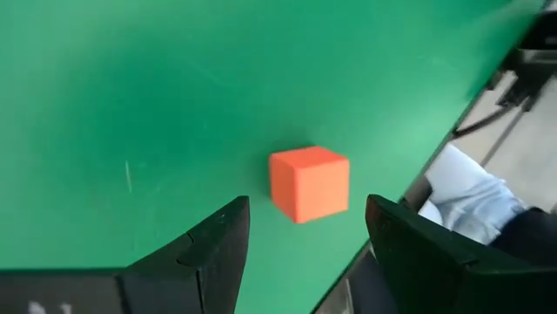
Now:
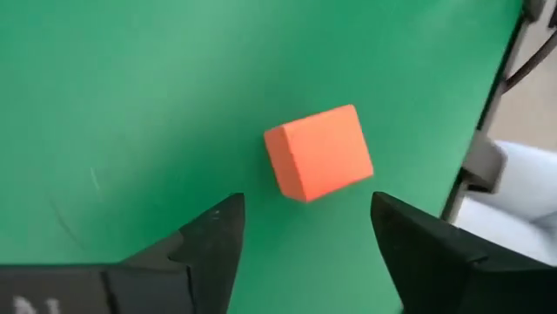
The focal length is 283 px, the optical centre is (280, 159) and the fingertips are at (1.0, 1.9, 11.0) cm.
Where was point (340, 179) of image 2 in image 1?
[325, 210]
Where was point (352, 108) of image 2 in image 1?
[347, 165]
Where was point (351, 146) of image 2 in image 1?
[338, 192]
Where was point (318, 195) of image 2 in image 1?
[308, 219]
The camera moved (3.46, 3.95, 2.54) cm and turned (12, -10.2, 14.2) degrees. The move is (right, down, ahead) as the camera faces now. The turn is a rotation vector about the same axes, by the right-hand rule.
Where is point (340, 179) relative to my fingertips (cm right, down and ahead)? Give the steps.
Match in image 1: (325, 210)
Lens distortion: small
With the camera's turn undone = (325, 210) rotated by (-12, 10.2, -14.2) degrees = (403, 257)
Shift in y = 257 - 179 = 78 px
Pixels from centre = 257 - 159 = 98 px
Depth = (focal length × move down - pixels from centre × move ahead) / shift = (283 × 3.95 - 98 × 2.54) / 78 = (1117.85 - 248.92) / 78 = 868.93 / 78 = 11.1 cm
Right of the camera = (x - centre x) × depth / focal length = (340 - 280) × 11.1 / 283 = 2.4 cm
Down from the camera = (y - centre y) × depth / focal length = (179 - 159) × 11.1 / 283 = 0.8 cm
Offset = (right, down, depth) - fingertips = (2.4, 0.8, 11.1) - (1.0, 1.9, 11.0) = (1.4, -1.1, 0.1) cm
Between the fingers? maybe
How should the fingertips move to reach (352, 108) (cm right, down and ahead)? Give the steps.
Match in image 1: (347, 165)
Lens distortion: small
With the camera's turn undone = (347, 165) rotated by (-12, 10.2, -14.2) degrees = (412, 202)
Shift in y = 202 - 108 = 94 px
Pixels from centre = 202 - 159 = 43 px
Depth = (focal length × move down - pixels from centre × move ahead) / shift = (283 × 3.95 - 43 × 2.54) / 94 = (1117.85 - 109.22) / 94 = 1008.63 / 94 = 10.7 cm
Right of the camera = (x - centre x) × depth / focal length = (352 - 280) × 10.7 / 283 = 2.7 cm
Down from the camera = (y - centre y) × depth / focal length = (108 - 159) × 10.7 / 283 = -1.9 cm
Offset = (right, down, depth) - fingertips = (2.7, -1.9, 10.7) - (1.0, 1.9, 11.0) = (1.7, -3.8, -0.3) cm
Between the fingers? no
